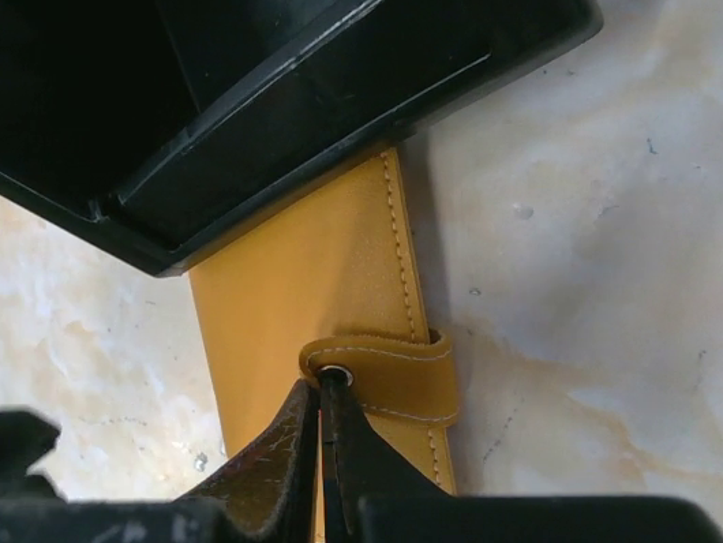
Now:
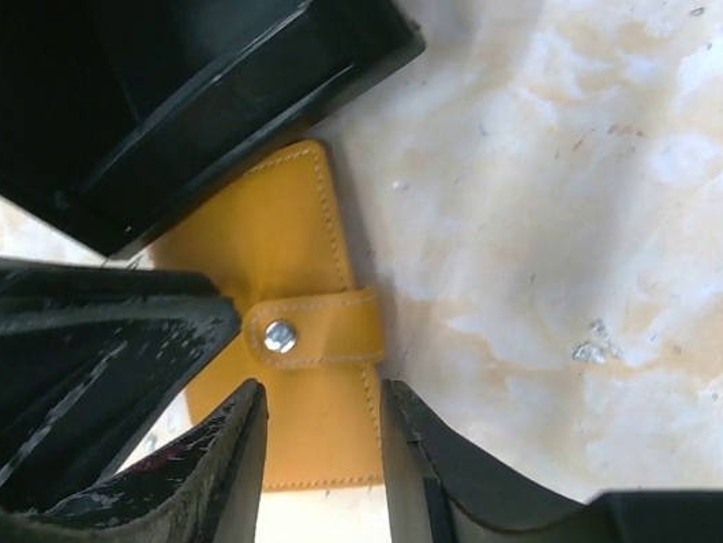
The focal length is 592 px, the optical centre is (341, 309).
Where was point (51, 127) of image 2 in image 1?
[84, 114]
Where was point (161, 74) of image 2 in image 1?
[220, 40]
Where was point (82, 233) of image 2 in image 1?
[123, 250]
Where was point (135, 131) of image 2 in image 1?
[181, 134]
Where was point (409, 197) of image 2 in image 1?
[534, 226]
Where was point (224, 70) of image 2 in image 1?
[298, 62]
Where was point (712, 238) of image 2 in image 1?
out of view
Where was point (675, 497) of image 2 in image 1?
on the gripper
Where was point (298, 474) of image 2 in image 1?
out of view
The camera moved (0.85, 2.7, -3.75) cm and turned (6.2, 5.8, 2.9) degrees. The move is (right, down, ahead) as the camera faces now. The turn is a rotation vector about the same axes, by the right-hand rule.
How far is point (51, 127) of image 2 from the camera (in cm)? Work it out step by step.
In image 1: (84, 114)
Lens distortion: small
With the camera's turn undone = (84, 114) rotated by (-6.2, -5.8, -2.9) degrees = (10, 190)
Shift in y = 190 - 127 = 63 px
Pixels from centre = 190 - 309 = -119 px
Depth = (focal length · move down - pixels from centre · move ahead) / shift = (592 · 2.7 - (-119) · (-3.75)) / 63 = (1598.4 - 446.25) / 63 = 1152.15 / 63 = 18.3 cm
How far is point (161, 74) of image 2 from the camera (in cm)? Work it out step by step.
In image 1: (220, 40)
Lens distortion: small
With the camera's turn undone = (220, 40) rotated by (-6.2, -5.8, -2.9) degrees = (151, 116)
Shift in y = 116 - 74 = 42 px
Pixels from centre = 116 - 309 = -193 px
Depth = (focal length · move down - pixels from centre · move ahead) / shift = (592 · 2.7 - (-193) · (-3.75)) / 42 = (1598.4 - 723.75) / 42 = 874.65 / 42 = 20.8 cm
